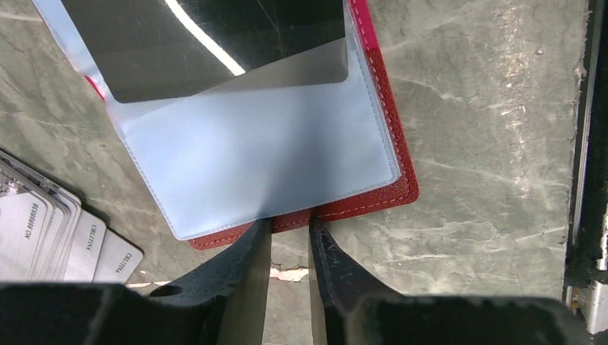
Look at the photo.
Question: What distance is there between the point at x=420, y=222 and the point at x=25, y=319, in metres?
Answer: roughly 0.132 m

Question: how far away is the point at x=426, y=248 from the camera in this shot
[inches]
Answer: roughly 5.8 in

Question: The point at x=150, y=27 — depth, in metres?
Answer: roughly 0.114 m

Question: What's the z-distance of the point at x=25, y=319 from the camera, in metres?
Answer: roughly 0.032 m

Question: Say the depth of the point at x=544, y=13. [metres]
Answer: roughly 0.104 m

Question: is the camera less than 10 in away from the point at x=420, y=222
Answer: yes

